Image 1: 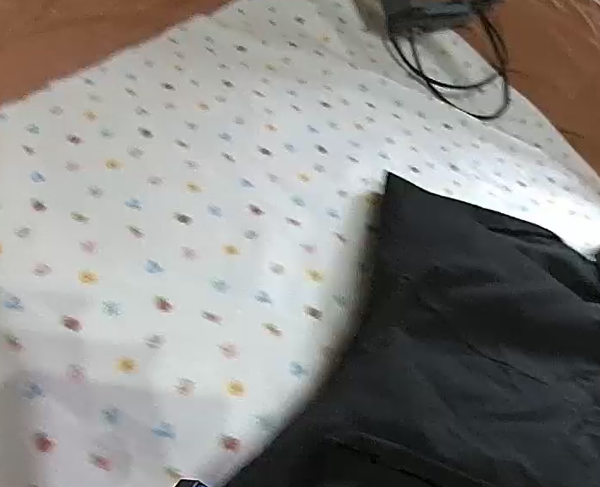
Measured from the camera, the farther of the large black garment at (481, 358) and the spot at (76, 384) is the large black garment at (481, 358).
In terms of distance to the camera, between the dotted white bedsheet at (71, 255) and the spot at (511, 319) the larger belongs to the spot at (511, 319).
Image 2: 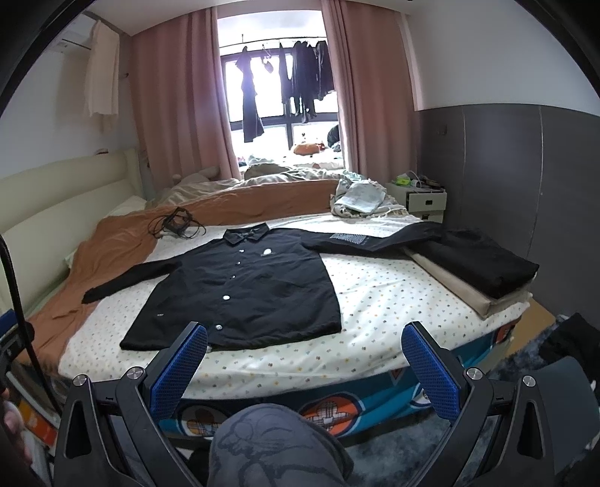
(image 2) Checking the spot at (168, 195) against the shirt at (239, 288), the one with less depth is the shirt at (239, 288).
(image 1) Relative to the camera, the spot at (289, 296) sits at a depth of 273 millimetres.
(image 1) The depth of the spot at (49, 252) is 233 millimetres.
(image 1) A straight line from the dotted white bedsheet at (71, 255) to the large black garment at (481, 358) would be 219 millimetres long.
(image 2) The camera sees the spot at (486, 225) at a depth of 1250 millimetres.
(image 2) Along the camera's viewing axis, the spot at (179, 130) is 1549 millimetres out.
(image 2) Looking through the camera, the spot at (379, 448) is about 486 millimetres away.
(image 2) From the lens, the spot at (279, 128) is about 2494 millimetres away.
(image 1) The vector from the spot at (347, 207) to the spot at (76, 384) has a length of 202 millimetres.
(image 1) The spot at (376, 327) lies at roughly 249 millimetres from the camera.
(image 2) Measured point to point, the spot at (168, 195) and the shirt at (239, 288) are 1145 millimetres apart.
